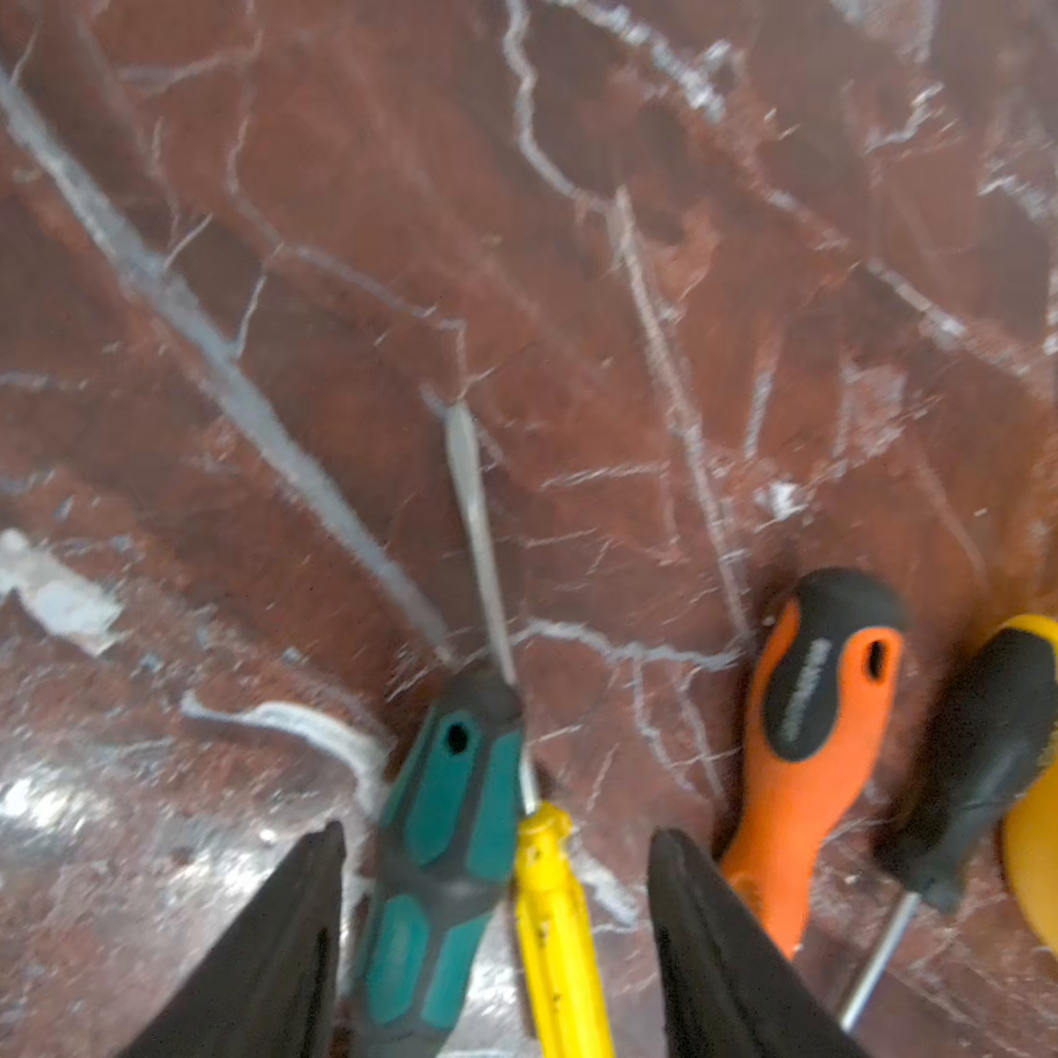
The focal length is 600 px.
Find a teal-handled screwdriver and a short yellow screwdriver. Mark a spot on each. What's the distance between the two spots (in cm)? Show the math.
Teal-handled screwdriver: pixel (452, 809), depth ≈ 11.8 cm
Short yellow screwdriver: pixel (563, 982), depth ≈ 13.6 cm
Difference in the image plane ≈ 5.1 cm
Depth difference = 13.6 - 11.8 = 1.8 cm
Straight-line distance = sqrt(difference in the image plane^2 + depth difference^2) = sqrt(5.1^2 + 1.8^2) = 5.4 cm
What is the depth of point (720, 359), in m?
0.164
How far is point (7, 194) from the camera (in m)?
0.117
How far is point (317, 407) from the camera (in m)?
0.134
